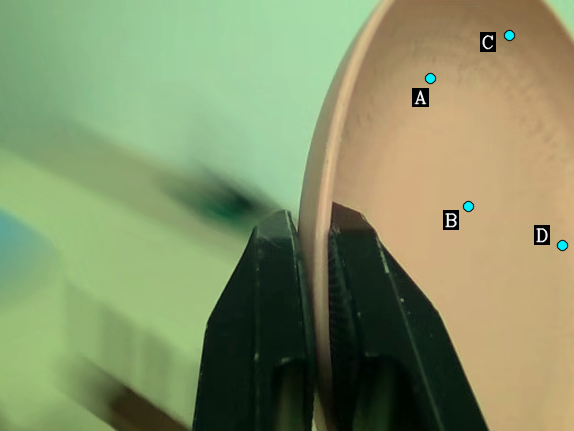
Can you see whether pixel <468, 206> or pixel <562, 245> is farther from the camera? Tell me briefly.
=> For pixel <468, 206> versus pixel <562, 245>, the deeper object is pixel <562, 245>.
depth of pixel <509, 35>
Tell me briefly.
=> The camera is separated from pixel <509, 35> by 16.4 centimeters.
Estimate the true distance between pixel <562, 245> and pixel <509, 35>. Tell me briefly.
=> The distance separating pixel <562, 245> and pixel <509, 35> is roughly 9.1 centimeters.
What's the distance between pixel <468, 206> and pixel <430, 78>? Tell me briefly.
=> The vector from pixel <468, 206> to pixel <430, 78> has a length of 4.6 centimeters.
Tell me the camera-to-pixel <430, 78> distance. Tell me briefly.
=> Seen from the camera, pixel <430, 78> lies at a depth of 14.4 centimeters.
